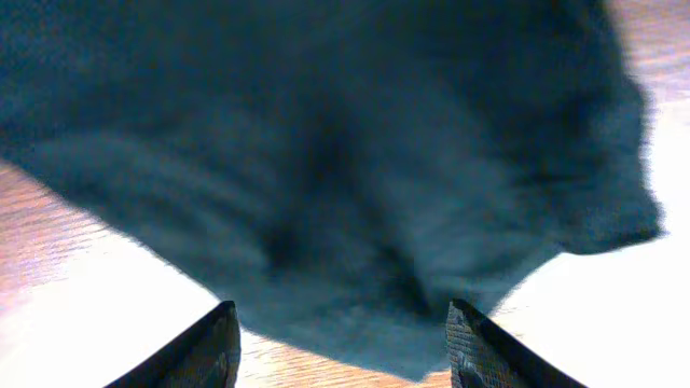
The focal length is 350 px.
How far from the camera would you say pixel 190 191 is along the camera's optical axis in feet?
0.335

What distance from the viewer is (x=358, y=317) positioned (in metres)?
0.114

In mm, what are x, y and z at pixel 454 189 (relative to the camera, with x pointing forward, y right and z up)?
(100, 31, 1)

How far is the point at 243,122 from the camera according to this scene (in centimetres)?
9.6

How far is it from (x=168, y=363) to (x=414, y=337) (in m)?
0.079

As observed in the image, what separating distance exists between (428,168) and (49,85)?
104mm

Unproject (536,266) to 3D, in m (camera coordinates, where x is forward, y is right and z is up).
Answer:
(0.108, 0.059, -0.023)

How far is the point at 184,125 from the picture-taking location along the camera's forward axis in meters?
0.096

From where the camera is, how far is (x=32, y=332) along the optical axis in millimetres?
122

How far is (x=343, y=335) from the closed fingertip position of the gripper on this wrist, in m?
0.026

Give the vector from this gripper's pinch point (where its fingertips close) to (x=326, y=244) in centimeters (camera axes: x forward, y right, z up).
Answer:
(1.2, -0.5, 1.9)

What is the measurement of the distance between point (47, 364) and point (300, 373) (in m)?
0.093

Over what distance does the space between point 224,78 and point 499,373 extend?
0.092 meters

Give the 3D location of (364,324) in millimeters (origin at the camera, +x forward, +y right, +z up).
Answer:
(115, 6, -43)

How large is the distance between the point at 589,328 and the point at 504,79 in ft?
0.295

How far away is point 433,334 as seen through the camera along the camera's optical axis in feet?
0.379

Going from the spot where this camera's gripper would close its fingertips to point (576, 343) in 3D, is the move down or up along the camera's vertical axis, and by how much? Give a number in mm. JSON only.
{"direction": "down", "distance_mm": 18}

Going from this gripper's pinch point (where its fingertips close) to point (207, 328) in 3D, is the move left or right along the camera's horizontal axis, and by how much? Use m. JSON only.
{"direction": "left", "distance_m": 0.029}

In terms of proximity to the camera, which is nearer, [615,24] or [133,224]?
[615,24]

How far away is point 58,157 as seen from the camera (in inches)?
3.89

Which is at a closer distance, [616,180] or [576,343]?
[616,180]

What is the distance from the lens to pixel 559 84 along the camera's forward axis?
89 millimetres

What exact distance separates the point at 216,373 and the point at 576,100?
0.112 metres

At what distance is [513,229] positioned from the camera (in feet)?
0.338
